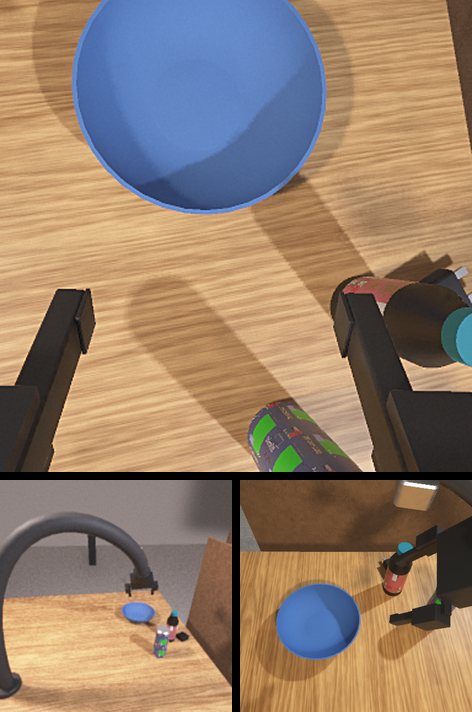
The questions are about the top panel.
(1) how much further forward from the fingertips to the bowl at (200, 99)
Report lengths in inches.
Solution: About 9.8 inches
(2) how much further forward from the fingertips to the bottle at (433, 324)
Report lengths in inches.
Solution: About 3.0 inches
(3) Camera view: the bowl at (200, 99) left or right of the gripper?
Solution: Left
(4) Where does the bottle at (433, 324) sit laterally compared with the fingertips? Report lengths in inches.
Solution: Right 4.7 inches
